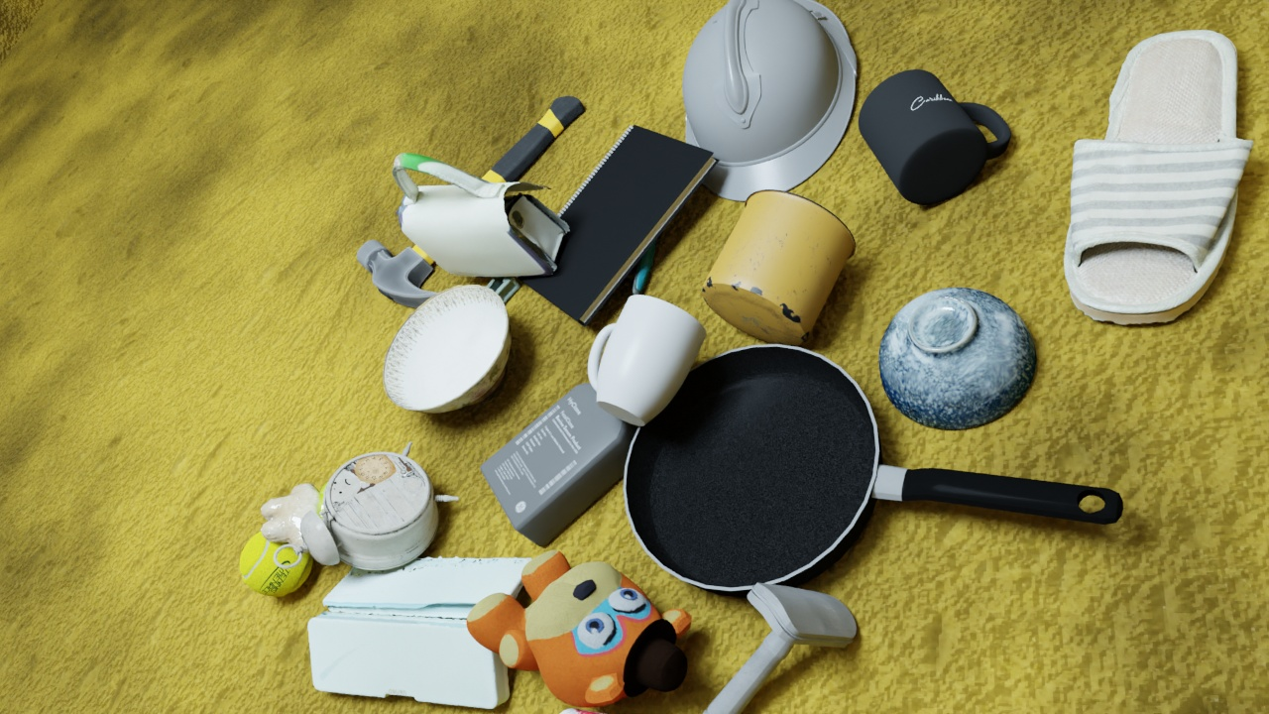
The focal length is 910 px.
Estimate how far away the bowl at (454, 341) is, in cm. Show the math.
Edges: (447, 289), (446, 412)
Actual size ≈ 12.3 cm
Size in pixels = √((447 − 446)² + (412 − 289)²) = 123 px
Depth = focal length × actual size ÷ size in pixels = 910 × 12.3 ÷ 123 = 91.0 cm
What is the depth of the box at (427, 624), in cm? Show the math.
Edges: (311, 669), (508, 670)
Actual size ≈ 16.8 cm
Size in pixels = √((508 − 311)² + (670 − 669)²) = 197 px
Depth = focal length × actual size ÷ size in pixels = 910 × 16.8 ÷ 197 = 77.6 cm
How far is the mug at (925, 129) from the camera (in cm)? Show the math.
Edges: (878, 85), (973, 182)
Actual size ≈ 11.6 cm
Size in pixels = √((973 − 878)² + (182 − 85)²) = 136 px
Depth = focal length × actual size ÷ size in pixels = 910 × 11.6 ÷ 136 = 77.6 cm
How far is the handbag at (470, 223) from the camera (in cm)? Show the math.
Edges: (395, 181), (568, 226)
Actual size ≈ 17.6 cm
Size in pixels = √((568 − 395)² + (226 − 181)²) = 179 px
Depth = focal length × actual size ÷ size in pixels = 910 × 17.6 ÷ 179 = 89.5 cm
